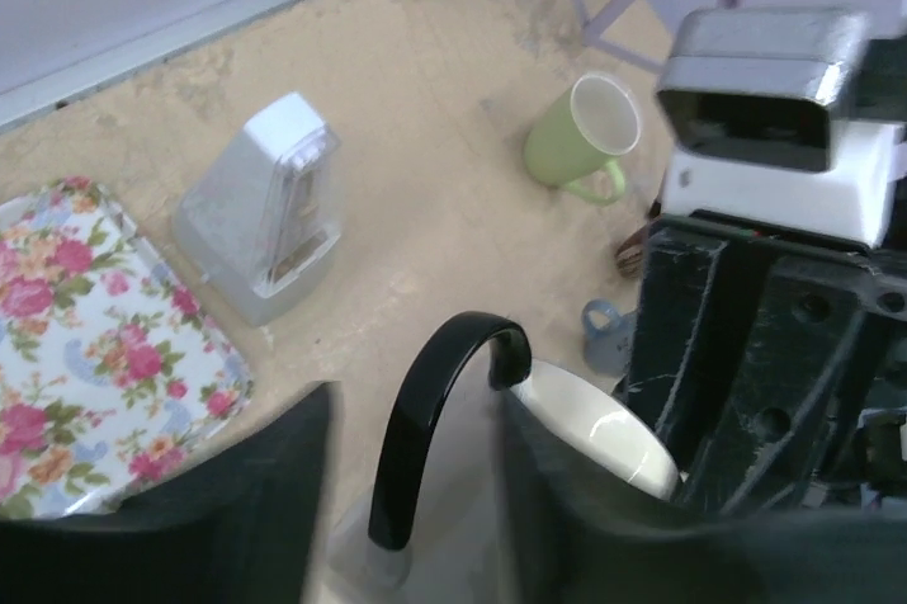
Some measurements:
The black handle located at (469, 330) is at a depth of 13.9 cm.
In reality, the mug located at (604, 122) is 9.2 cm wide.
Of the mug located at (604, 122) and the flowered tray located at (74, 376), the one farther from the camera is the mug.
